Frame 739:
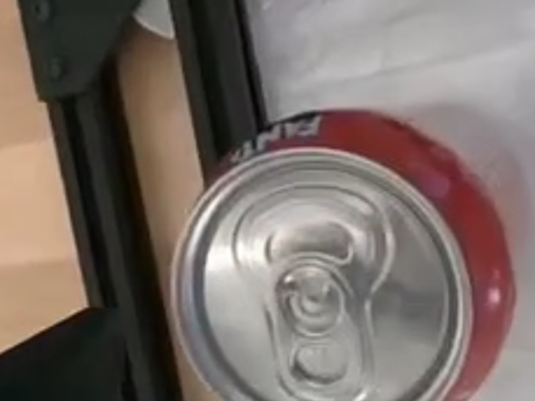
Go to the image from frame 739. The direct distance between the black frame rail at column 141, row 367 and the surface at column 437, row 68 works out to 5.9 inches.
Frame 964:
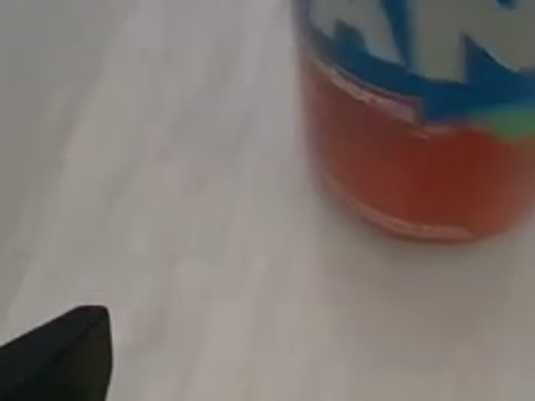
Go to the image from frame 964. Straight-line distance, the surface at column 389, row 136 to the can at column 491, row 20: 1.5 inches.
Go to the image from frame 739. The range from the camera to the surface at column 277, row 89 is 10.3 inches.
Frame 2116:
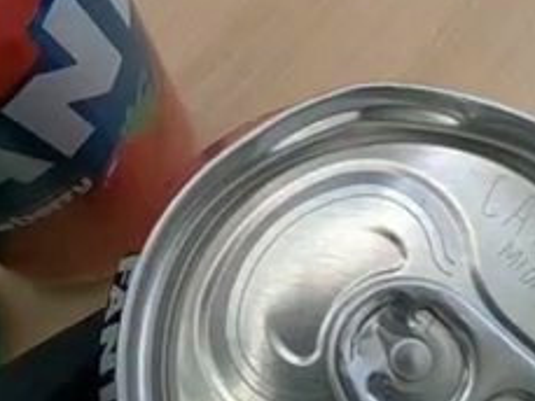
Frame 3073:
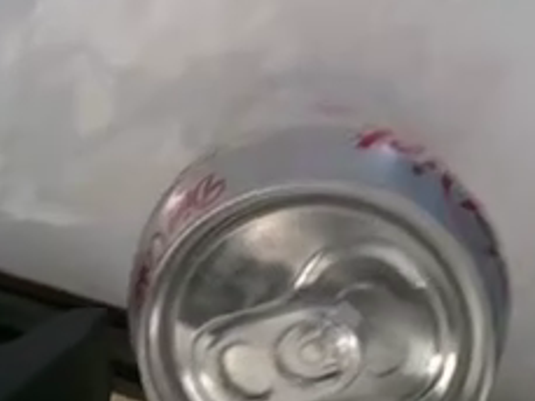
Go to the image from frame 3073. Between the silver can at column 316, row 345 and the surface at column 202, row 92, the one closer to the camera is the silver can at column 316, row 345.
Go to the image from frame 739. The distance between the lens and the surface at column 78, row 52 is 10.4 inches.
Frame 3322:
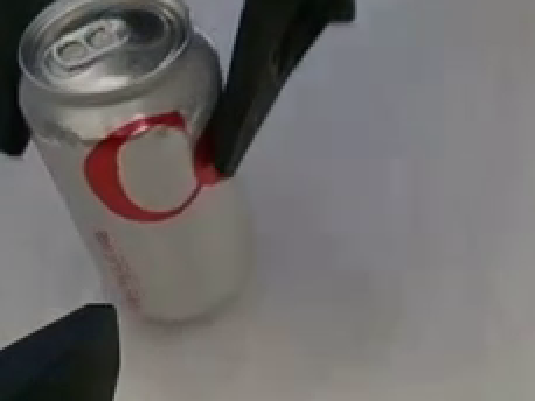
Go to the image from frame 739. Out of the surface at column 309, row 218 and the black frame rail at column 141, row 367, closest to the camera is the surface at column 309, row 218.
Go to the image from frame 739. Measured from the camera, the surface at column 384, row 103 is 9.8 inches away.
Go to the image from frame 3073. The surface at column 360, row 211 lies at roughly 4.6 inches from the camera.
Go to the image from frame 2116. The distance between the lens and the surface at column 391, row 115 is 3.3 inches.
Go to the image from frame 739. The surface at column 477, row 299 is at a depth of 5.3 inches.
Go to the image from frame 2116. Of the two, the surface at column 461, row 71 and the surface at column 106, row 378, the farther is the surface at column 461, row 71.
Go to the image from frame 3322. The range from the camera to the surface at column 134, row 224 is 9.7 inches.
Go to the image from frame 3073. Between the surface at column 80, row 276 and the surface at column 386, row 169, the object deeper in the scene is the surface at column 80, row 276.
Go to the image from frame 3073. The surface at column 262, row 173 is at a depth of 4.7 inches.
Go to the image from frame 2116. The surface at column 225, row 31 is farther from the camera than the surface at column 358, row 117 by 6.0 inches.
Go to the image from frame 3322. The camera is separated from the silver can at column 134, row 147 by 8.8 inches.
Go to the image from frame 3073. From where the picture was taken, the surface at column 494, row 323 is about 4.8 inches away.
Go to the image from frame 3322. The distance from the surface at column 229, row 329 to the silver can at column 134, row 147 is 4.3 inches.
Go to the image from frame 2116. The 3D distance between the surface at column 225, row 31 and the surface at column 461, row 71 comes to 2.9 inches.
